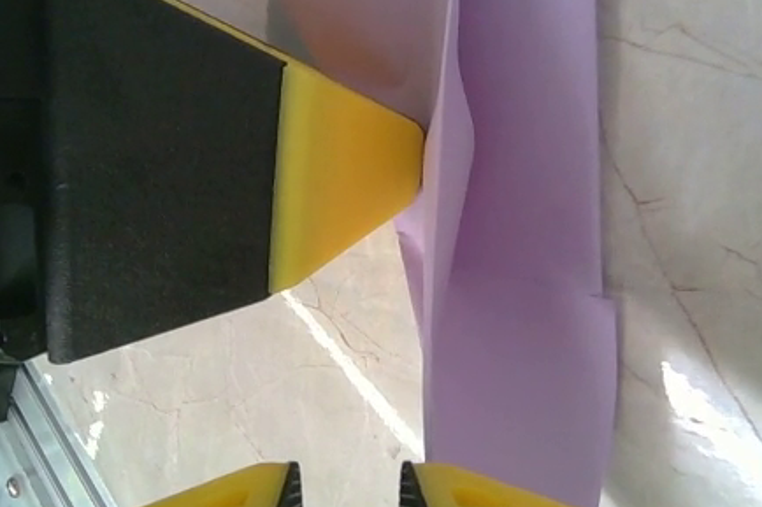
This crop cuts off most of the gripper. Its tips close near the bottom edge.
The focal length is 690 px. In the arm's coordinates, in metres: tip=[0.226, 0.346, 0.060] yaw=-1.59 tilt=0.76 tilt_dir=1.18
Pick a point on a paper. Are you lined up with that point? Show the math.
Paper: at (524, 253)
Where the gripper would land, going straight down: (520, 384)
Offset right in the picture ~ -0.001 m
Offset up in the picture ~ 0.025 m
Picture right, in the arm's axes = (cos(yaw), sin(yaw)) = (cos(-1.59), sin(-1.59)) = (-0.019, -1.000)
Picture up, in the arm's axes = (-sin(yaw), cos(yaw)) = (1.000, -0.019)
Move = offset right * picture right + offset up * picture up = -0.001 * (-0.019, -1.000) + 0.025 * (1.000, -0.019) = (0.025, 0.001) m
Goal = tip + move = (0.226, 0.346) + (0.025, 0.001) = (0.251, 0.347) m
Length of the move = sqrt(0.025**2 + 0.001**2) = 0.025 m
Lined up (within 0.02 m)? 0.025 >= 0.02, so no
